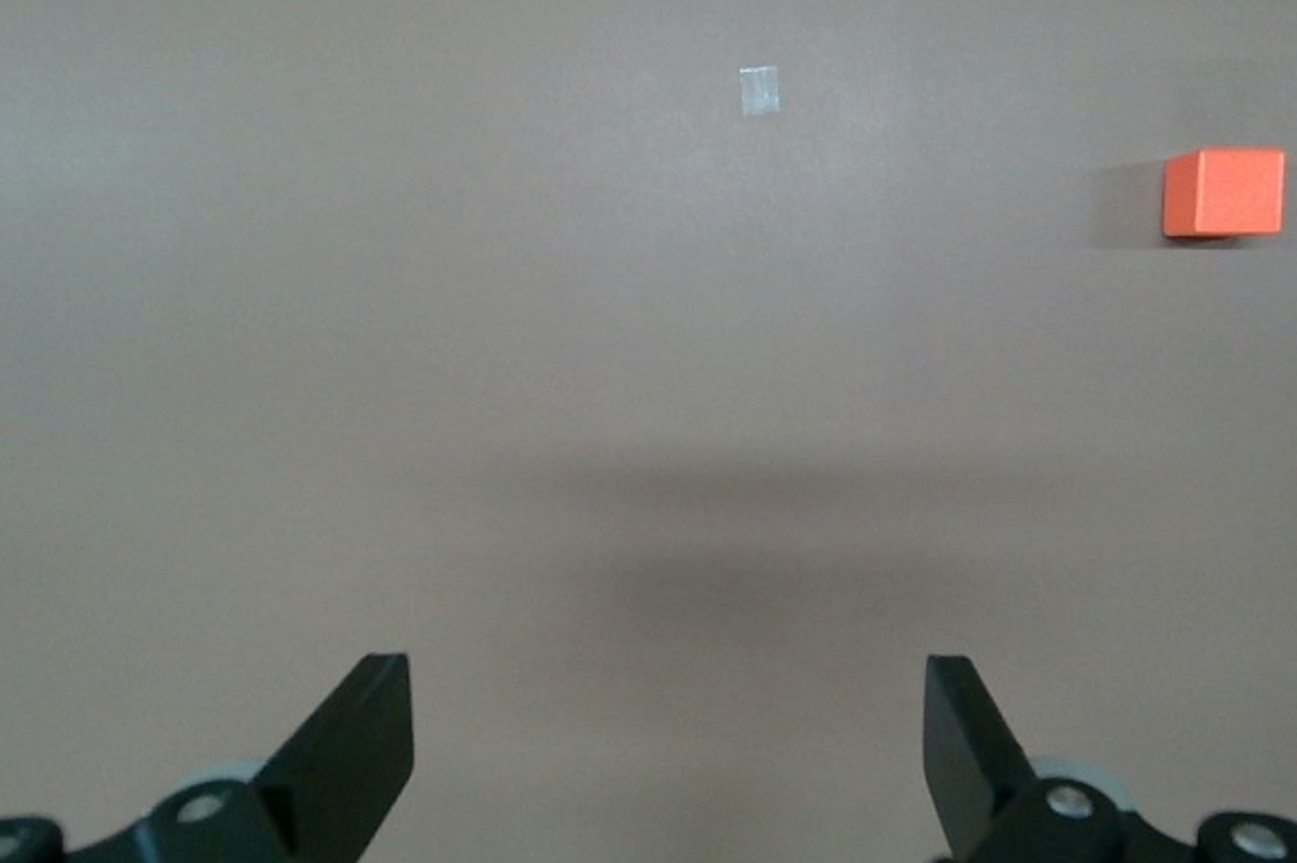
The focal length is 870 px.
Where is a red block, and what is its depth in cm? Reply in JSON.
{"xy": [1221, 189], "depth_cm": 51.6}
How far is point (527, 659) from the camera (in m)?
0.62
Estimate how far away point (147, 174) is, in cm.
60.4
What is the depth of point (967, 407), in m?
0.58
